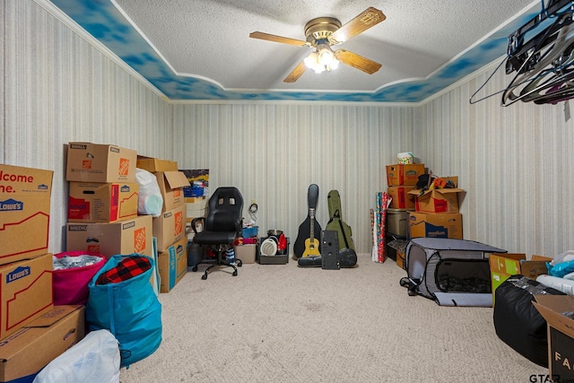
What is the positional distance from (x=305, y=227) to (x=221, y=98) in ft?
7.62

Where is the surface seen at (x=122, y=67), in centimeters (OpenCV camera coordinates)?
(-176, -132, 266)

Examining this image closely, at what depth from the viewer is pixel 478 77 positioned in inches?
113

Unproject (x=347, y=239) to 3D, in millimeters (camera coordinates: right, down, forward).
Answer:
(859, 687, 3523)

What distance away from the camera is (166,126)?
367 cm

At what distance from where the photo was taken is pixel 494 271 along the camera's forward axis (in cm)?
213

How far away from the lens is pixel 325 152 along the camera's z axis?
3961 mm

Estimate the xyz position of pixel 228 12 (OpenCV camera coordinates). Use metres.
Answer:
(-0.45, -1.38, 1.91)

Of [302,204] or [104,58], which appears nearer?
[104,58]

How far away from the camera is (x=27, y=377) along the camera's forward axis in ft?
3.62

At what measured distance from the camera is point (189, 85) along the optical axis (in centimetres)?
331

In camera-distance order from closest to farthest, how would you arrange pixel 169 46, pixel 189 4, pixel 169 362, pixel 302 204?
1. pixel 169 362
2. pixel 189 4
3. pixel 169 46
4. pixel 302 204

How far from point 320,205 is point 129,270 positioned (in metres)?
2.78

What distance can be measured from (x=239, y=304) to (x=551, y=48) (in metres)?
2.55

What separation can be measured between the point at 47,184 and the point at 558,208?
379 cm

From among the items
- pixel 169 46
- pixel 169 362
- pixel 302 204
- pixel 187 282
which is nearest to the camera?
pixel 169 362

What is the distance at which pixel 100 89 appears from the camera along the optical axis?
7.68 feet

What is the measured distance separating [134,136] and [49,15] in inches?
50.3

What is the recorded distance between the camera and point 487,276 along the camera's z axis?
2443mm

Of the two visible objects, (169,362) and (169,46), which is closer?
(169,362)

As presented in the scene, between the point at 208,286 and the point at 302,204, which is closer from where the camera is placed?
the point at 208,286

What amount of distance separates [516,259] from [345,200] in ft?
7.13

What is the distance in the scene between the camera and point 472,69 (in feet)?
9.31
